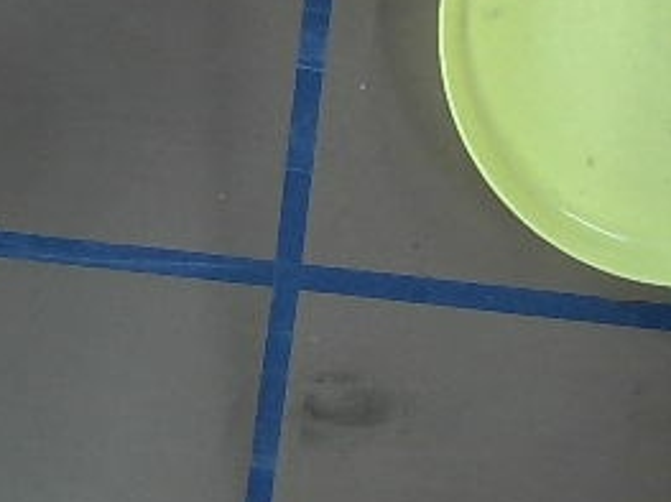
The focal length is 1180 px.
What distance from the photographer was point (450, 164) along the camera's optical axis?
1.451ft

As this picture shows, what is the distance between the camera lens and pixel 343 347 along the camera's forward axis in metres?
0.452

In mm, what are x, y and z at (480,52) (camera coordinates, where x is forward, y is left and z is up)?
(430, -52, 72)

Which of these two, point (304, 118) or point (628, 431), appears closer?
point (304, 118)

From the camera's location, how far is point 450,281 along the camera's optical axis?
0.451 m

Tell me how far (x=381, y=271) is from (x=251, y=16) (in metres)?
0.106

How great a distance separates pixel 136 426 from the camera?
45.0cm

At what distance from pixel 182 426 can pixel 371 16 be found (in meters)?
0.170

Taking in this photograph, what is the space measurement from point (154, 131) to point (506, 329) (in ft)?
0.499

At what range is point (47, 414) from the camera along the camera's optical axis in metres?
0.446

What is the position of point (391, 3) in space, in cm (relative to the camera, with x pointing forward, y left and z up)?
(42.9, -2.0, 9.0)

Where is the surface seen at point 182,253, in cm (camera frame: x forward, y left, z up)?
(43.9, 5.7, -0.1)

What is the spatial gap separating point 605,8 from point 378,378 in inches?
6.25

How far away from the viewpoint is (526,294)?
45.4 centimetres

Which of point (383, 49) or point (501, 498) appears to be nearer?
point (383, 49)

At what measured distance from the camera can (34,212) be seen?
1.414 feet

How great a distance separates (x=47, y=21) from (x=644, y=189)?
226 millimetres

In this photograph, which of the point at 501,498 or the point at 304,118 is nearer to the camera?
the point at 304,118

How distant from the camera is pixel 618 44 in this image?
1.428 feet

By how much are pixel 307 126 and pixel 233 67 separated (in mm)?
35

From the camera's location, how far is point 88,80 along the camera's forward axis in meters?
0.424
